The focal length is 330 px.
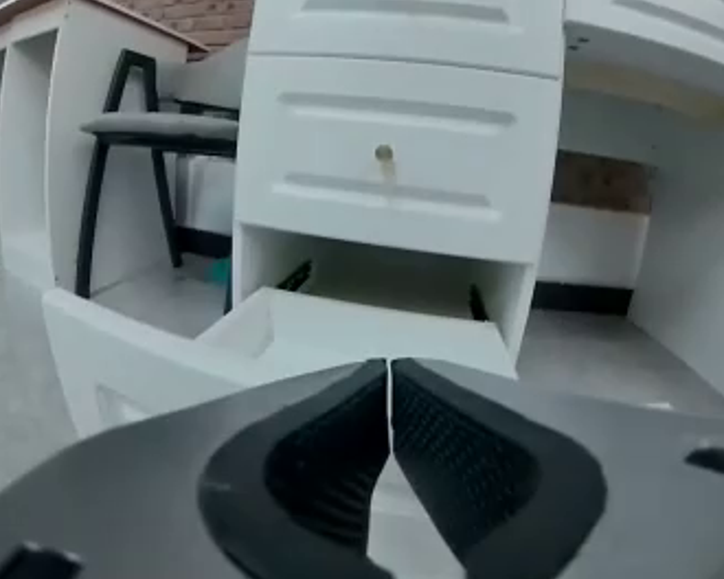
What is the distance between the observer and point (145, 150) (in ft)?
2.69

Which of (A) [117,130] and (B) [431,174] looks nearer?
(B) [431,174]

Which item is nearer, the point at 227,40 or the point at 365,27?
the point at 365,27

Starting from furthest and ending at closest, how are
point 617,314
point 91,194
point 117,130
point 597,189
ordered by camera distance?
point 617,314
point 597,189
point 91,194
point 117,130

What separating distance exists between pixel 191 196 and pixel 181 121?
66.9cm

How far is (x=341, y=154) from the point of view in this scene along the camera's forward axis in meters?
0.36

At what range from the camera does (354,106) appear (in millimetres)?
337

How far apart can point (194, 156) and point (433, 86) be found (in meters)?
1.00

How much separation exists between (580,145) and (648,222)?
1.145 feet

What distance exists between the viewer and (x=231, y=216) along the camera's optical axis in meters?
1.07

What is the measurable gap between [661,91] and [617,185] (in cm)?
50.8

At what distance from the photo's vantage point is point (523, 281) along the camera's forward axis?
37.5 cm

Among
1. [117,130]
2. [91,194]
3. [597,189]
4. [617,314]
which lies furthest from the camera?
[617,314]

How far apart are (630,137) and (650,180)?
0.531 feet

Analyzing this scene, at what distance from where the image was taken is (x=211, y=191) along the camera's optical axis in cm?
105.2

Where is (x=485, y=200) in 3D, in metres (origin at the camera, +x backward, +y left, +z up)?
(-0.348, -0.140, 0.096)

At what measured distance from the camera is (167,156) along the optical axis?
3.206 feet

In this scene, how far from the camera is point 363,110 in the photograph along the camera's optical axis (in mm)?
338

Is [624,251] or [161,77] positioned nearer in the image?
[161,77]

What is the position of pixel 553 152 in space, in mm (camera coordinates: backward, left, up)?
(-312, -216, 144)

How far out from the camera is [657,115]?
687mm

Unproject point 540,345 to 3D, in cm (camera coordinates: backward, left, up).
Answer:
(-79.7, -44.6, -15.8)

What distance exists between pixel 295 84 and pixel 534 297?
940 millimetres
